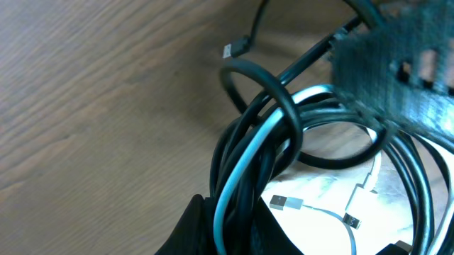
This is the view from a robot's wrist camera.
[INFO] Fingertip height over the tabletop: 12.4 centimeters
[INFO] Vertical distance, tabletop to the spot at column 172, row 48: 0.0 centimeters
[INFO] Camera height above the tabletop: 21.7 centimeters
